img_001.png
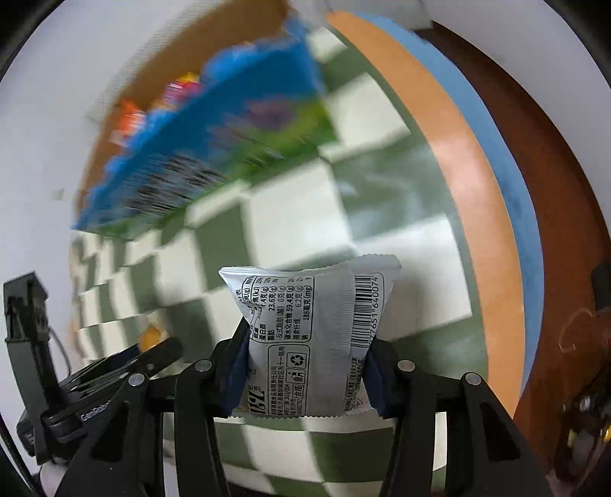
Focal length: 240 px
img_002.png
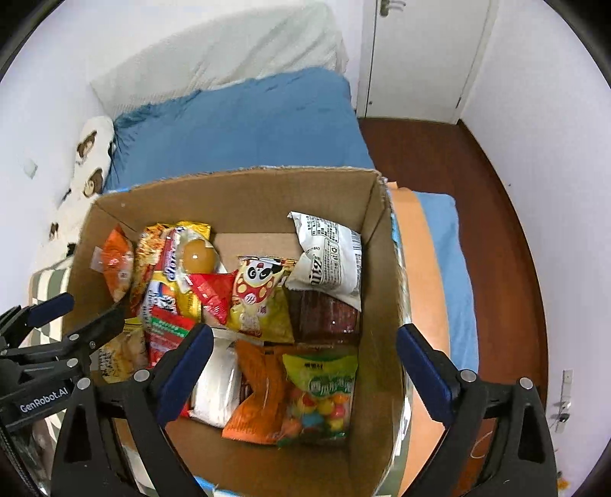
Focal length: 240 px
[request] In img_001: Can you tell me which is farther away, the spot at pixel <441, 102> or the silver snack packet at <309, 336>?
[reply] The spot at pixel <441, 102>
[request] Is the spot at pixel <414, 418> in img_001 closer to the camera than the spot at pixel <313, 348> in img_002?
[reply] Yes
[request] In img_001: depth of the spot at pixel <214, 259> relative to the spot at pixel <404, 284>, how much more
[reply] Approximately 65 mm
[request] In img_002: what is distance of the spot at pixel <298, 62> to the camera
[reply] Approximately 920 mm
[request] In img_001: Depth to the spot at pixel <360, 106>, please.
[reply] Approximately 167 mm
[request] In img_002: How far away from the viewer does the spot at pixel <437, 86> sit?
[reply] Approximately 1077 mm
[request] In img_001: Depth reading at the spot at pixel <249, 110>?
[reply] Approximately 147 mm
